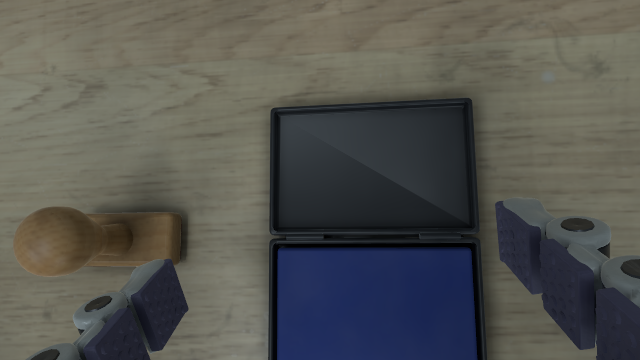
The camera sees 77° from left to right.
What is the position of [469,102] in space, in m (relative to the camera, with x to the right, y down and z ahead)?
(0.079, -0.041, 0.213)

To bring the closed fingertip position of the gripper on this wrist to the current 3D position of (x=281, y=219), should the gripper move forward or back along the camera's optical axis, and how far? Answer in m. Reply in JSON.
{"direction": "forward", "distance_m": 0.078}

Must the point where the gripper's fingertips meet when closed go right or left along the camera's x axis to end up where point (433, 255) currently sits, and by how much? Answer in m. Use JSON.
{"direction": "right", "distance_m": 0.053}

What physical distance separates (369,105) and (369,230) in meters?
0.07

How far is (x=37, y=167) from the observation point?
0.847 feet

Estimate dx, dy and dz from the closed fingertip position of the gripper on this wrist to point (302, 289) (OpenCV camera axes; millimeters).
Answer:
(-14, 29, 64)

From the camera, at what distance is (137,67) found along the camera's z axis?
257 millimetres

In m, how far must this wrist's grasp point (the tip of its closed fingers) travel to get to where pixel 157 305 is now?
0.06

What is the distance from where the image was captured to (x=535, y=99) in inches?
8.69

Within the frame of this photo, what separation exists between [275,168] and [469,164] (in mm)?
104

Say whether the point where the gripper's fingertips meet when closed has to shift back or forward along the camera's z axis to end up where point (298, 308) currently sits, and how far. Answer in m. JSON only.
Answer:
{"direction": "forward", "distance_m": 0.063}

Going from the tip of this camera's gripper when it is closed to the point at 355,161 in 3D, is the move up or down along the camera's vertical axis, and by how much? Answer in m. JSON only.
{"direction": "up", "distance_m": 0.038}

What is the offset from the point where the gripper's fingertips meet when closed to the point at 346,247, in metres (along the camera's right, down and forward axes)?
(0.009, 0.008, 0.068)

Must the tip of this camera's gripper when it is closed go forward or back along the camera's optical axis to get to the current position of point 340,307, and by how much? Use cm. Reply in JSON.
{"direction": "forward", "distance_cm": 6.0}

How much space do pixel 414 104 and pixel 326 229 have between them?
8.2 cm

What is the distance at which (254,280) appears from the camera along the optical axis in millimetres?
229

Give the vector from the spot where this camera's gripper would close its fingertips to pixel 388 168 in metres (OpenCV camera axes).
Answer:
(0.033, -0.035, 0.073)

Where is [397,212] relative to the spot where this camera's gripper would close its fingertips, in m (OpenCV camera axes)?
(0.037, -0.011, 0.069)

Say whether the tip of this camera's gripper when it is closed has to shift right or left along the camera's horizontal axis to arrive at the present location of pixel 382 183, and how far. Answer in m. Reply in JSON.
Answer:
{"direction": "right", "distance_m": 0.029}

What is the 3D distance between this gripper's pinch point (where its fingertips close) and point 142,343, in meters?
0.07
